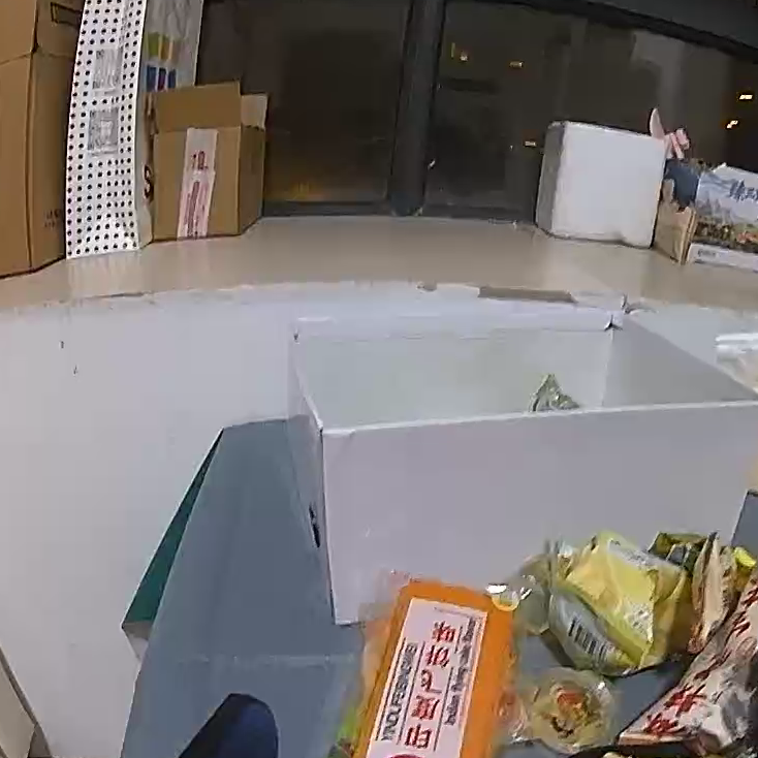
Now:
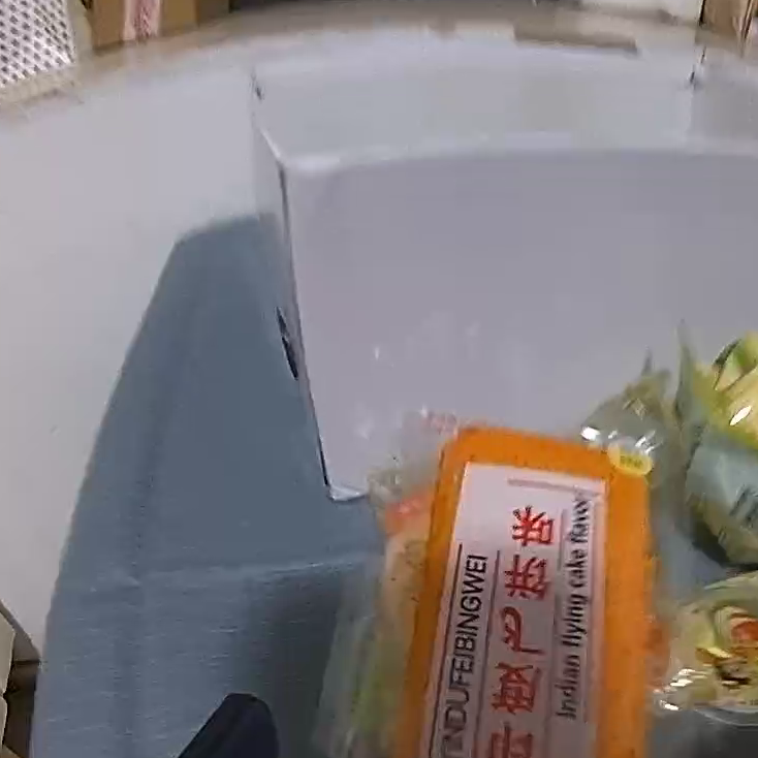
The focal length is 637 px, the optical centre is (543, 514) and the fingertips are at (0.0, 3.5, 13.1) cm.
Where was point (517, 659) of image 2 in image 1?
[427, 694]
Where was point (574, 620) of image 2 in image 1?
[460, 679]
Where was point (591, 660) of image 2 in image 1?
[466, 698]
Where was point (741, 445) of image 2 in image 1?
[572, 595]
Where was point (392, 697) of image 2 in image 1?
[360, 712]
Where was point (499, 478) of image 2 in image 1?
[428, 606]
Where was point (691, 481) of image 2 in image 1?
[550, 615]
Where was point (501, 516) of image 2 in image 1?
[427, 626]
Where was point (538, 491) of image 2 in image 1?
[449, 614]
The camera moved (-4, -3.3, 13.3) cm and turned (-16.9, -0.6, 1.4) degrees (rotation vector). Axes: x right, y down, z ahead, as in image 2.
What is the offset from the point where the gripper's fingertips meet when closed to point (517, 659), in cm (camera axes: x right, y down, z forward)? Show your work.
Match in image 1: (427, 694)
Lens distortion: small
Corrected for the turn = (427, 694) rotated by (16.9, 0.6, -1.4) degrees = (440, 504)
Disparity in y = 504 - 659 = -155 px
Pixels from centre = 504 - 514 = -10 px
Depth = (focal length · move down - pixels from centre · move ahead) / disparity = (637 · (-3.3) - (-10) · 13.3) / (-155) = (-2102.1 - (-133)) / (-155) = -1969.1 / (-155) = 12.7 cm
Right of the camera = (x - centre x) · depth / focal length = (517 - 543) · 12.7 / 637 = -0.5 cm
Down from the camera = (y - centre y) · depth / focal length = (659 - 514) · 12.7 / 637 = 2.9 cm
Offset = (right, down, depth) - fingertips = (-0.5, 2.9, 12.7) - (0.0, 3.5, 13.1) = (-0.5, -0.6, -0.4) cm
Between the fingers? yes
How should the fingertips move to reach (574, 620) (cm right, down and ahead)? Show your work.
Match in image 1: (460, 679)
Lens distortion: small
Corrected for the turn = (460, 679) rotated by (16.9, 0.6, -1.4) degrees = (471, 489)
Disparity in y = 489 - 620 = -131 px
Pixels from centre = 489 - 514 = -25 px
Depth = (focal length · move down - pixels from centre · move ahead) / disparity = (637 · (-3.3) - (-25) · 13.3) / (-131) = (-2102.1 - (-332.5)) / (-131) = -1769.6 / (-131) = 13.5 cm
Right of the camera = (x - centre x) · depth / focal length = (574 - 543) · 13.5 / 637 = 0.7 cm
Down from the camera = (y - centre y) · depth / focal length = (620 - 514) · 13.5 / 637 = 2.2 cm
Offset = (right, down, depth) - fingertips = (0.7, 2.2, 13.5) - (0.0, 3.5, 13.1) = (0.7, -1.3, 0.4) cm
Between the fingers? maybe
